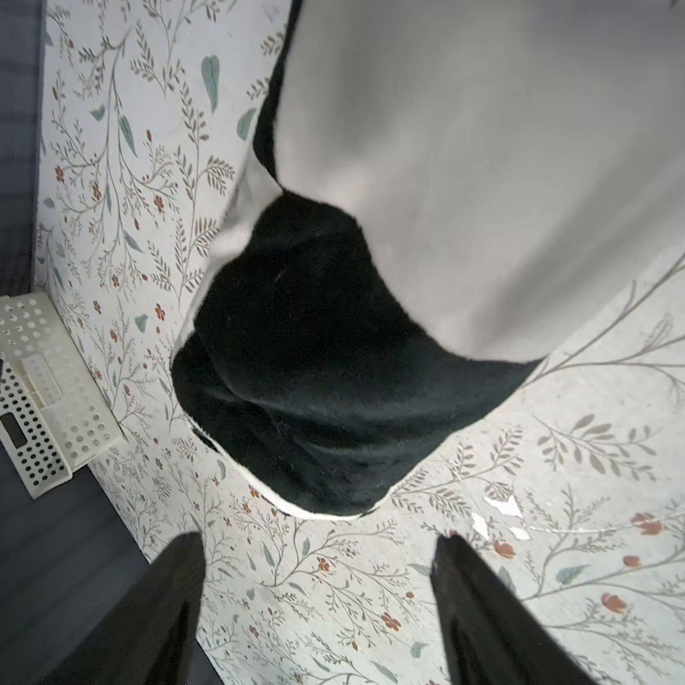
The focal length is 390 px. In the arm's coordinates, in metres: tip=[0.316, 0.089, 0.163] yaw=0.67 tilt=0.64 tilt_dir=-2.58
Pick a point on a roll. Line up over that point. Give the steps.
Roll: pixel (324, 386)
Where the gripper would land: (436, 419)
Gap right in the picture ≈ -0.043 m
Gap up in the picture ≈ 0.005 m
Picture right, in the arm's axes = (cos(yaw), sin(yaw)) = (cos(0.67), sin(0.67)) = (0.784, 0.621)
Picture up, in the arm's axes = (-sin(yaw), cos(yaw)) = (-0.621, 0.784)
Move = gap right × picture right + gap up × picture up = -0.043 × (0.784, 0.621) + 0.005 × (-0.621, 0.784) = (-0.037, -0.023) m
New position = tip + move = (0.316, 0.089) + (-0.037, -0.023) = (0.279, 0.066) m
Distance to move = √((-0.037)² + (-0.023)²) = 0.044 m
Lined up before moving (within 0.02 m)? 0.044 ≥ 0.02, so no
